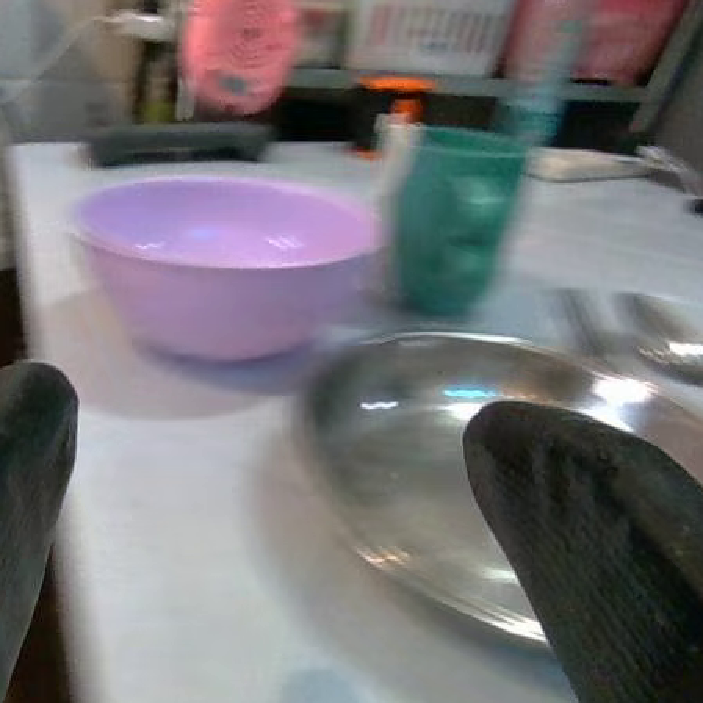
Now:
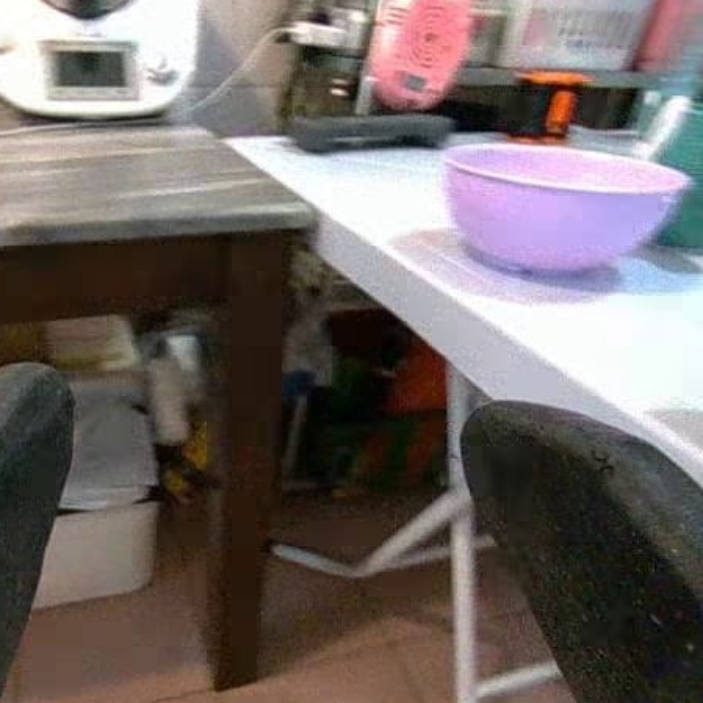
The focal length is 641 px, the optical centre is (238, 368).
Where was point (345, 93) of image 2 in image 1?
[168, 93]
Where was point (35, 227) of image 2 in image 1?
out of view
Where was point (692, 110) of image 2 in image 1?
[422, 146]
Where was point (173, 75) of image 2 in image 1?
out of view
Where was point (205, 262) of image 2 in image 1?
out of view
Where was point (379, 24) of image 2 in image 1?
[192, 15]
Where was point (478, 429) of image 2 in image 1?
on the gripper
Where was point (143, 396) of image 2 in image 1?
out of view
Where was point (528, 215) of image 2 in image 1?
[148, 292]
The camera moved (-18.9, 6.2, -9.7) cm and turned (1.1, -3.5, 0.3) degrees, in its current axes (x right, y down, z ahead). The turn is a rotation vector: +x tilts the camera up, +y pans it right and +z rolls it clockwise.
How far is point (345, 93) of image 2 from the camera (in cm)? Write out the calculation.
In image 1: (168, 93)
Lens distortion: small
Corrected for the turn = (168, 93) rotated by (-1.1, 3.5, -0.3) degrees = (206, 109)
Disparity in x = 206 - 345 = -139 px
Pixels from centre = 206 - 238 = -32 px
Depth = (focal length · move right - pixels from centre · move ahead) / disparity = (641 · (-18.9) - (-32) · (-9.7)) / (-139) = (-12114.9 - 310.4) / (-139) = -12425.3 / (-139) = 89.4 cm
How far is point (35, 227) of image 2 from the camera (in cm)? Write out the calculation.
In image 1: out of view, so can't triangulate
Depth by eye ≈ 47.0 cm
